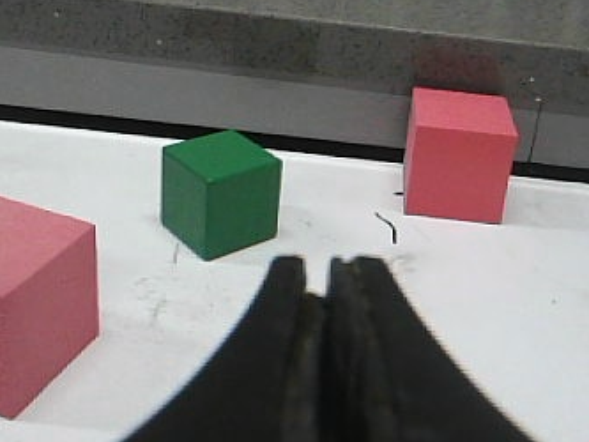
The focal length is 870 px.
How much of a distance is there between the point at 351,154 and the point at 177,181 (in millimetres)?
167

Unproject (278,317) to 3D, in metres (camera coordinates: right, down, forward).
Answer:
(-0.002, 0.011, 0.104)

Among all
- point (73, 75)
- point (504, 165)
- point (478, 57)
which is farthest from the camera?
point (73, 75)

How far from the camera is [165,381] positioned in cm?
39.2

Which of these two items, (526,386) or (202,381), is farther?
(526,386)

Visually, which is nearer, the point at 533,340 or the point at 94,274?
the point at 94,274

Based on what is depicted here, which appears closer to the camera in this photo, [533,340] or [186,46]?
[533,340]

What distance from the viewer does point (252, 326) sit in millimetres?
102

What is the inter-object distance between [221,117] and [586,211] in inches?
9.84

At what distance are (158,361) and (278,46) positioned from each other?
0.240 metres

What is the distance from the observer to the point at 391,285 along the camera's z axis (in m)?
0.115

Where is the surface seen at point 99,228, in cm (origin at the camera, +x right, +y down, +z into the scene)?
(-10.8, 0.4, 49.4)

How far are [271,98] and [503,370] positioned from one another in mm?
256

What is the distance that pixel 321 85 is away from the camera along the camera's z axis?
1.884 ft

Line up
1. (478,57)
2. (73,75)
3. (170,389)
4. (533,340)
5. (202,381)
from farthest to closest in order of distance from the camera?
1. (73,75)
2. (478,57)
3. (533,340)
4. (170,389)
5. (202,381)

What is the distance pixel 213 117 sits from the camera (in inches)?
23.55

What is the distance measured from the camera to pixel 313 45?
0.554 metres

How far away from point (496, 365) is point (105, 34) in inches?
12.91

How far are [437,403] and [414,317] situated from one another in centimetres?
2.2

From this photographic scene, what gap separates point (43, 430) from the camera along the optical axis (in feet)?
1.196

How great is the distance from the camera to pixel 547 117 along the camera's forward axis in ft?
1.848

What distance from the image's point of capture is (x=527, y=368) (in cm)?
41.5

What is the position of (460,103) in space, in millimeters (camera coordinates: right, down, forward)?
(104, -73, 532)
